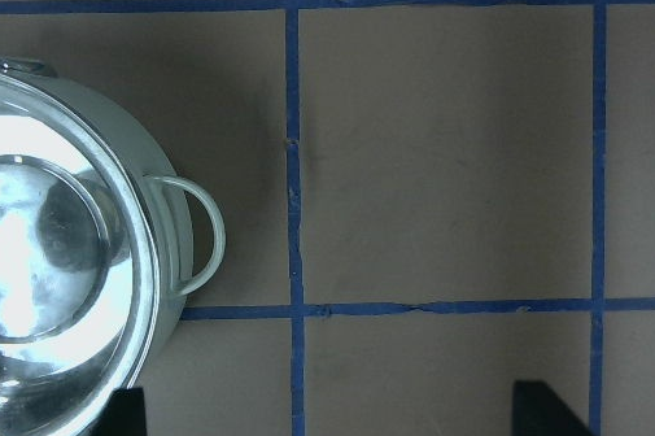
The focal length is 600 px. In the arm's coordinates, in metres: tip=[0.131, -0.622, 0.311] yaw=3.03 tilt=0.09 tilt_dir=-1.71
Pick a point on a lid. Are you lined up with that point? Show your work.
Lid: pixel (11, 256)
Where the gripper would land: (297, 254)
Gap right in the image ≈ -0.202 m
Gap up in the image ≈ 0.008 m
Image right, in the arm's axes = (cos(yaw), sin(yaw)) = (cos(3.03), sin(3.03)) = (-0.994, 0.111)
Image up, in the arm's axes = (-sin(yaw), cos(yaw)) = (-0.111, -0.994)
Move = gap right × image right + gap up × image up = -0.202 × (-0.994, 0.111) + 0.008 × (-0.111, -0.994) = (0.200, -0.030) m
Goal = tip + move = (0.131, -0.622) + (0.200, -0.030) = (0.331, -0.652) m
Distance to move = √(0.200² + (-0.030)²) = 0.202 m
Lined up (within 0.02 m)? 0.202 ≥ 0.02, so no
